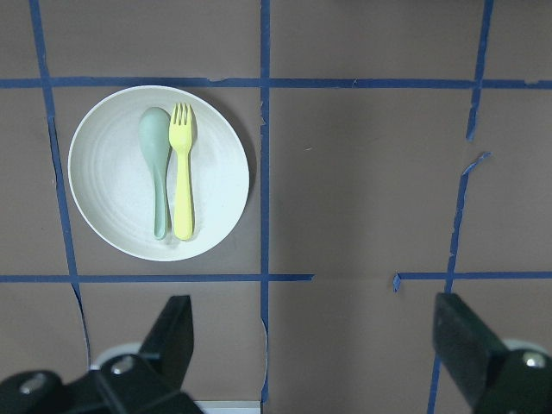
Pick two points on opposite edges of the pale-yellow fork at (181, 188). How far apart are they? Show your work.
Physical span ~ 15.8 cm
Opposite edges: (181, 103), (181, 240)
Apparent span = 240 - 103 = 137 px
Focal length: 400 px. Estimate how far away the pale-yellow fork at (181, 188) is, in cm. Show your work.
Depth = focal length * physical span / apparent span = 400 * 15.8 / 137 = 46.1 cm
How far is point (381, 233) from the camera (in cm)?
50.3
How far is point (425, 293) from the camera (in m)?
0.529
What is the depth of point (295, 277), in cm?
51.7
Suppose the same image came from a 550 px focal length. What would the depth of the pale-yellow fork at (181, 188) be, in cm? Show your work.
Depth = focal length * physical span / apparent span = 550 * 15.8 / 137 = 63.4 cm
